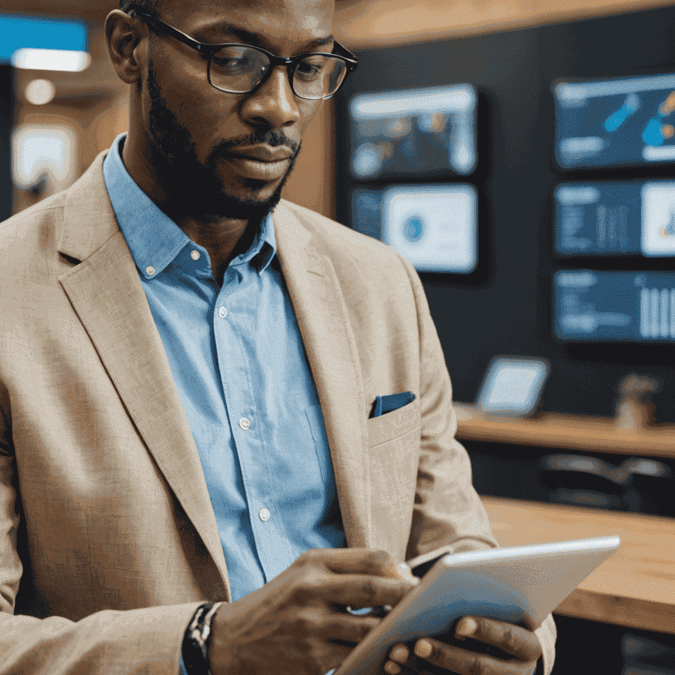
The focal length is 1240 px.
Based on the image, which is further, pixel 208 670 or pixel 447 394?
pixel 447 394

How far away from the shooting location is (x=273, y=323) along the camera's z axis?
5.67 ft

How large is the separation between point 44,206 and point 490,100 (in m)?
5.64

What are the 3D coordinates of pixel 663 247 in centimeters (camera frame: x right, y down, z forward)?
(162, -45, 622)

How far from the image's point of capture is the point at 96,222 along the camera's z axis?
1.62 metres

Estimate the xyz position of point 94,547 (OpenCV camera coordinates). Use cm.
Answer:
(-28, 25, 145)

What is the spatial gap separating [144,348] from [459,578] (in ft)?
1.85

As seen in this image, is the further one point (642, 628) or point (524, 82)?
point (524, 82)

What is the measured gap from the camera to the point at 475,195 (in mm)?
7028

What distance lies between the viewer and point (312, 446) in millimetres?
1658

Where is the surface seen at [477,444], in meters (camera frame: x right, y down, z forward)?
(0.71, 0.54, 6.30)

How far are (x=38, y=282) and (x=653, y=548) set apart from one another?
153 centimetres

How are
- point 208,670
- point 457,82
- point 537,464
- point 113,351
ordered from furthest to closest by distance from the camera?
1. point 457,82
2. point 537,464
3. point 113,351
4. point 208,670

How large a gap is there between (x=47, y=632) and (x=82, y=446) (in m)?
0.24

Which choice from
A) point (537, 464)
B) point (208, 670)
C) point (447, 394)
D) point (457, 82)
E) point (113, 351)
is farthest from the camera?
point (457, 82)

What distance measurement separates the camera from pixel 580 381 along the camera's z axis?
261 inches

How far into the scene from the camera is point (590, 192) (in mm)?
6504

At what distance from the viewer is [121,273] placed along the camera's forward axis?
1573 mm

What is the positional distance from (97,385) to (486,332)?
5.75 meters

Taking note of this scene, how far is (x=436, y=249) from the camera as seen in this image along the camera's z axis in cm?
727

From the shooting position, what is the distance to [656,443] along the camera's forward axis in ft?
18.2

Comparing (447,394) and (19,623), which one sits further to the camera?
(447,394)

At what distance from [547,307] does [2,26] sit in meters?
3.64
